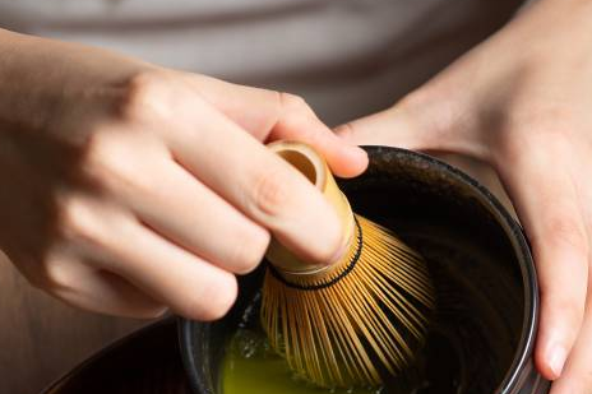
<question>How far should the jaws open to grab the bamboo whisk @ (346, 295)?</question>
<answer>about 6.0 cm</answer>
